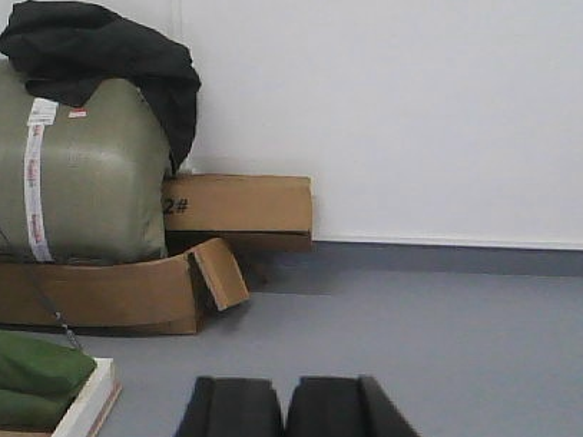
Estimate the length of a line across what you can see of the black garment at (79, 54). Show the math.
Physical span ~ 60.6 cm
Edges: (8, 18), (196, 115)
Span in the image = sqrt((196 - 8)**2 + (115 - 18)**2) = 212 px
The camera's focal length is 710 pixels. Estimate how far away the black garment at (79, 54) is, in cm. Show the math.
Depth = focal length * physical span / span in the image = 710 * 60.6 / 212 = 203.0 cm
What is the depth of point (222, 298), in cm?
201.4
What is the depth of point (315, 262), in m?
2.531
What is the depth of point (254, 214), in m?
2.176
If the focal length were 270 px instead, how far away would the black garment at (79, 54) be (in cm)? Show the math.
Depth = focal length * physical span / span in the image = 270 * 60.6 / 212 = 77.2 cm
